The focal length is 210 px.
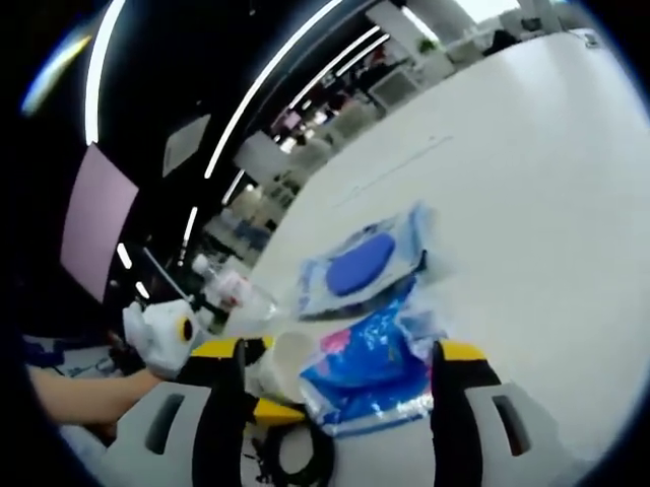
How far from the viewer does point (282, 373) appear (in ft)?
0.55

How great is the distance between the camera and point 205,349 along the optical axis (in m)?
0.09

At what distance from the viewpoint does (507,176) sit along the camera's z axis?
0.544ft

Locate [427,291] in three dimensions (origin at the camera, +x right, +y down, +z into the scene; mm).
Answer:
(80, 39, 174)

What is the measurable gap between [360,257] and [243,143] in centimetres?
547.0

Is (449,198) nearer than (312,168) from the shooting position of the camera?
Yes

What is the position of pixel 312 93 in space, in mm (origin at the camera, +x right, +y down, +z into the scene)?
(-350, -2342, 2656)

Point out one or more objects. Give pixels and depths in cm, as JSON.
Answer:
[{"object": "pouch", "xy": [371, 364], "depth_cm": 14.2}]

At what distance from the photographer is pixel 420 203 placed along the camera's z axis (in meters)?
0.22

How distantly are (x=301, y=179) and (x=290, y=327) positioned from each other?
3426 millimetres

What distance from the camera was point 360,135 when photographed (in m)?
2.11

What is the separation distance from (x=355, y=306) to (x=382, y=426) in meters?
0.13

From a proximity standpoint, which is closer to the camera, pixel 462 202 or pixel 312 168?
pixel 462 202

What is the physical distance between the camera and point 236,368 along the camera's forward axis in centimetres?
7.9

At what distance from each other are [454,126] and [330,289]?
367mm

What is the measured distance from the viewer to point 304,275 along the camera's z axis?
12.88 inches

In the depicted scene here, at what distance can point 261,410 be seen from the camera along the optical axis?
14.6 centimetres

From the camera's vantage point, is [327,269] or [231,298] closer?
[327,269]
